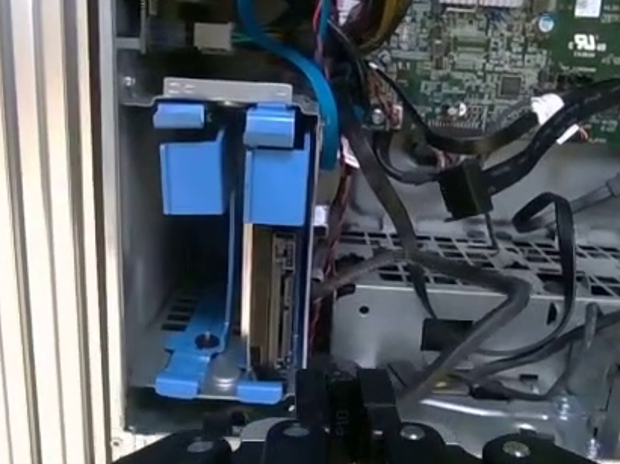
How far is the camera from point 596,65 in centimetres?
32.7

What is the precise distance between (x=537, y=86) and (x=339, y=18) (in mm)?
127

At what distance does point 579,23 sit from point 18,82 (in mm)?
324

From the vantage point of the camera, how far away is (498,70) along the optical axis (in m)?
0.328

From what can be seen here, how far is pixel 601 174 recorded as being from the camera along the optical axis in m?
0.356

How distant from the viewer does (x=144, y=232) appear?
250 mm

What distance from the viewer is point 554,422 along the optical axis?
0.851ft

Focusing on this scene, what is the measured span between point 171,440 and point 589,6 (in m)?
0.313

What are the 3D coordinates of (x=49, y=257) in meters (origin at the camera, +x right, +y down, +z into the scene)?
(-0.171, 0.017, 0.386)

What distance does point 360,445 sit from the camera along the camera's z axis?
13.5 cm

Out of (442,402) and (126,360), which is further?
(442,402)

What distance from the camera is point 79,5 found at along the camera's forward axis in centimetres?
34.0

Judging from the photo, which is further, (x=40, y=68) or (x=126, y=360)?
(x=40, y=68)

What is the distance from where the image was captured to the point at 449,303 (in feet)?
0.937

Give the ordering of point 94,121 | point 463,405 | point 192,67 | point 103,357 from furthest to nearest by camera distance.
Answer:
1. point 463,405
2. point 192,67
3. point 103,357
4. point 94,121

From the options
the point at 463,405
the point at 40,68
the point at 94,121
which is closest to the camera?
the point at 94,121

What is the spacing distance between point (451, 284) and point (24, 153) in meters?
0.267

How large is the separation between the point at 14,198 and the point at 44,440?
17.8 centimetres

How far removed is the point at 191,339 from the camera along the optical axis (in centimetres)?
26.7

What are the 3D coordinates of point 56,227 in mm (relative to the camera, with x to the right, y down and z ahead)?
(-164, -3, 379)

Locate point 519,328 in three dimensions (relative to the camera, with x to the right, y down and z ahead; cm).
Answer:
(9.9, 4.5, 28.7)

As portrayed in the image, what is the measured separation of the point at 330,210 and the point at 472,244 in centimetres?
10.9

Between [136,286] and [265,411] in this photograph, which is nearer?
[265,411]
